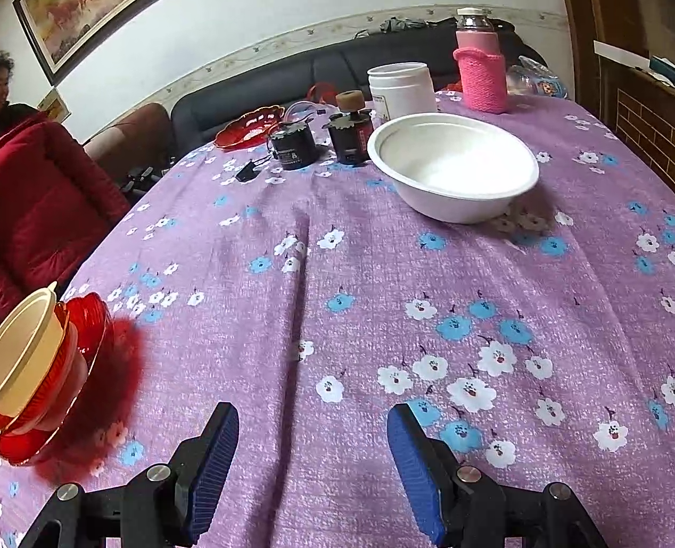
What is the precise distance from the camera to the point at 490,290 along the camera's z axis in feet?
0.720

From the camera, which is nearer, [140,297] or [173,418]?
[173,418]

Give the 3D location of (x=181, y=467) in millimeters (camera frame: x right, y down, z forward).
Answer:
(-43, 53, 72)

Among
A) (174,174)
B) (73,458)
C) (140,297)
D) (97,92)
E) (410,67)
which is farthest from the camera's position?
(97,92)

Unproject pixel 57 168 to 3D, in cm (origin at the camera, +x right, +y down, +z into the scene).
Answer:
(-92.6, -41.0, 77.0)

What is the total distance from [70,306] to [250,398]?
10.56 inches

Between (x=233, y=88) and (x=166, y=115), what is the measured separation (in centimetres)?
58.6

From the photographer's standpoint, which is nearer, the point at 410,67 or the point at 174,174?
the point at 410,67

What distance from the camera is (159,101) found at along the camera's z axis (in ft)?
5.328

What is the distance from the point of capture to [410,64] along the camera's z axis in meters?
0.388

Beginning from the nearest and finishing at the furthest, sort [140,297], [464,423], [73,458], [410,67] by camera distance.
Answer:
[464,423] < [73,458] < [140,297] < [410,67]

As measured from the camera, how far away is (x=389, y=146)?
0.299 metres

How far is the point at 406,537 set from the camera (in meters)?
0.120

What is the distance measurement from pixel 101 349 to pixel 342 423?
0.209m

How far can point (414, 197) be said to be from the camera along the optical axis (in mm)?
254

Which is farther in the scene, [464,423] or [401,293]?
[401,293]

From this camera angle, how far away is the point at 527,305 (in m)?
0.200

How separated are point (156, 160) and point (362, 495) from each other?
1.867 m

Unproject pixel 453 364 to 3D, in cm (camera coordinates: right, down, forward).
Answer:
(7.2, 5.3, 18.7)

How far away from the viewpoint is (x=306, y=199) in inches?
14.37

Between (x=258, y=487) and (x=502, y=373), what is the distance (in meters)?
0.159

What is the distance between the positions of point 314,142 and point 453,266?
0.343 metres

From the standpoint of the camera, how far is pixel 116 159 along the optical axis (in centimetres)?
129.5
